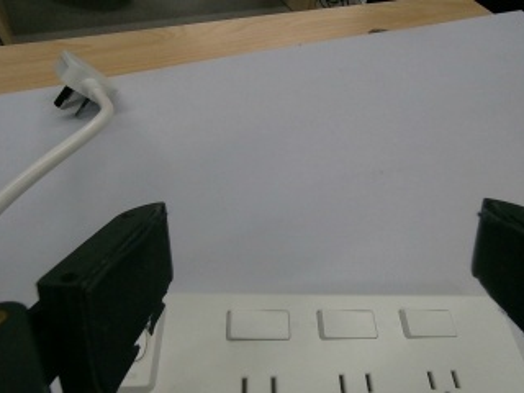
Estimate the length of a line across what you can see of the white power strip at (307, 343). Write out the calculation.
True size ≈ 18.3 cm
Endpoints: (148, 343), (513, 343)
Size in pixels = 513 − 148 = 365 px
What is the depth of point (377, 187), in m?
0.27
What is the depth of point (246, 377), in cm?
15.5
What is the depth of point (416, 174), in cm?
28.5
